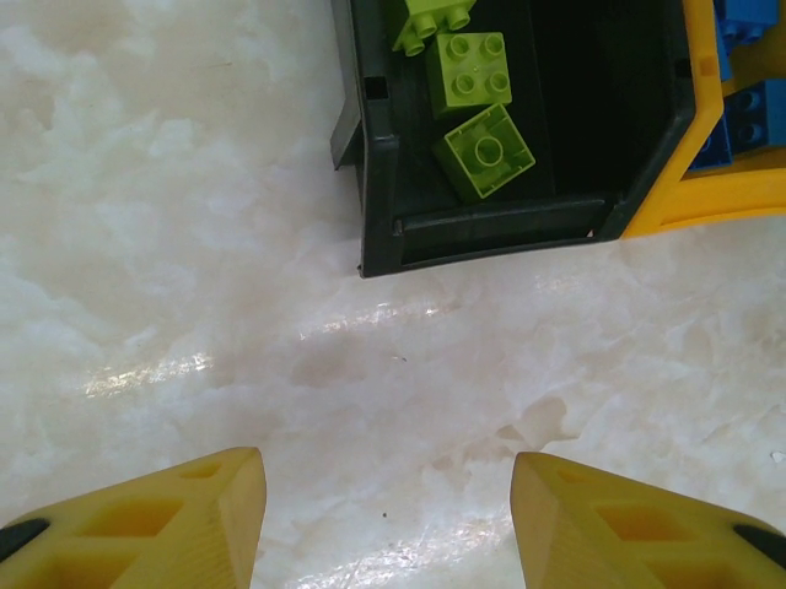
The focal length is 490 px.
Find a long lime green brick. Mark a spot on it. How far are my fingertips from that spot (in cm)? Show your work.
Where the fingertips would meet: pixel (389, 474), depth ~ 9.4 cm
Long lime green brick: pixel (482, 153), depth ~ 22.1 cm
Ahead = object depth - fingertip depth = 22.1 - 9.4 = 12.7 cm
Right of the fingertips ~ 4.4 cm
Down from the fingertips ~ -10.0 cm
Distance = sqrt(ahead**2 + right**2 + down**2) = sqrt(12.7**2 + 4.4**2 + (-10.0)**2) = 16.8 cm
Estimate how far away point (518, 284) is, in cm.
24.2
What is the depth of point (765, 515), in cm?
27.9
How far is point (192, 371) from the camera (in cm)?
20.7
